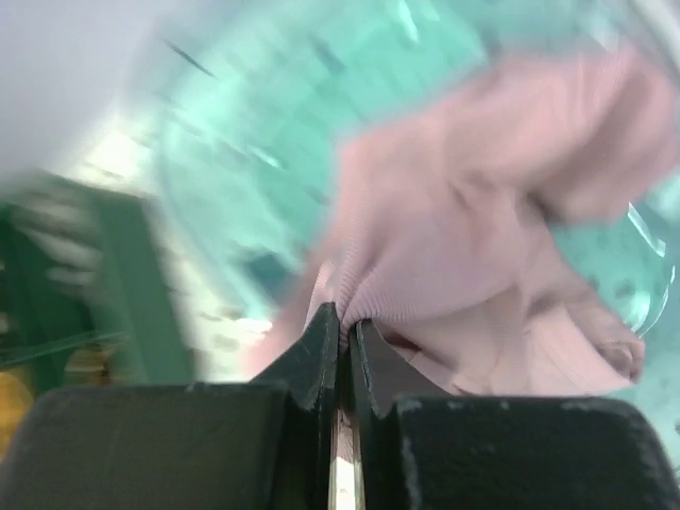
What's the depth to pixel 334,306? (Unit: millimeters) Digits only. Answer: 138
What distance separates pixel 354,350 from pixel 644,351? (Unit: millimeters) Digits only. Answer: 243
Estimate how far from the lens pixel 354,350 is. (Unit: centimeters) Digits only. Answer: 10.1
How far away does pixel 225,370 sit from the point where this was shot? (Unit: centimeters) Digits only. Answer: 34.7
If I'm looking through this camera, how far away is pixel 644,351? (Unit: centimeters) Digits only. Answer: 25.7
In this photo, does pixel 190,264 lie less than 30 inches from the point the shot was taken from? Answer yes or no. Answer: Yes.
